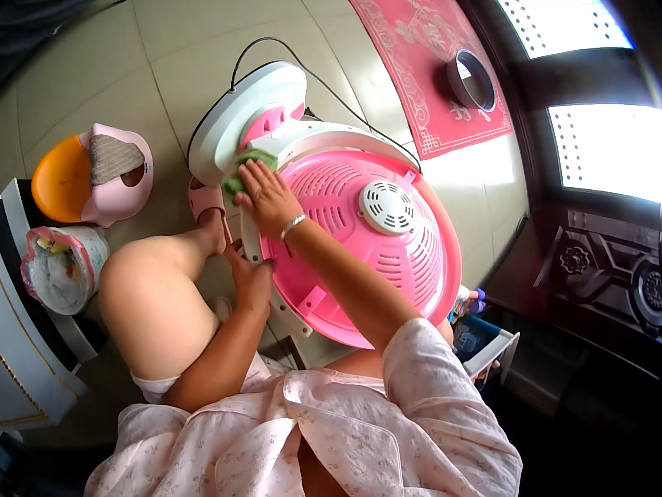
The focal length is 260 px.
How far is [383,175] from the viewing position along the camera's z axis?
21.18 inches

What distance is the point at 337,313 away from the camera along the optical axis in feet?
1.512

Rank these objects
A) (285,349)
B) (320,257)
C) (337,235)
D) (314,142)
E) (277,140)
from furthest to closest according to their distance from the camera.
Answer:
(285,349), (314,142), (277,140), (337,235), (320,257)

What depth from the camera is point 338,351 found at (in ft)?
3.158

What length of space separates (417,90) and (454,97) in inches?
9.99

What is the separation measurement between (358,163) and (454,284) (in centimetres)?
37.1

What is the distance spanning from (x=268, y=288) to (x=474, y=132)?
1305 mm

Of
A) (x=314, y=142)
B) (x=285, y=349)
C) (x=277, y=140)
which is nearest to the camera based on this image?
(x=277, y=140)

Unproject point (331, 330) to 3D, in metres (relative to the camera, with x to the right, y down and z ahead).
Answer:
(0.003, 0.153, 0.465)

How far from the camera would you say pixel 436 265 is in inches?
20.70

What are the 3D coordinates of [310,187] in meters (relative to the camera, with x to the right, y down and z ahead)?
(-0.041, -0.122, 0.505)

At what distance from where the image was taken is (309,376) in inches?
12.69

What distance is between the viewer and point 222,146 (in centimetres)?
44.9

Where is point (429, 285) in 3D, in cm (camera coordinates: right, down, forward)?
(20.9, 7.6, 50.8)

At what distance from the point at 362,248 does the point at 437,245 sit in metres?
0.204

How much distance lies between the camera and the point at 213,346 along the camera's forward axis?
0.309 m

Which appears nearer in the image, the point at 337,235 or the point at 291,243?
the point at 291,243

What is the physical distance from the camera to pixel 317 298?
1.419ft

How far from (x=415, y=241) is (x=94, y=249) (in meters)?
0.783

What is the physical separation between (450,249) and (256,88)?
0.586 metres

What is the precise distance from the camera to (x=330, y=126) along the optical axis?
0.566m

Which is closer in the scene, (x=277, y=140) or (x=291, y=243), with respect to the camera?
(x=291, y=243)

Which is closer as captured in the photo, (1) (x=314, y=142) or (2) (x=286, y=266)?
(2) (x=286, y=266)
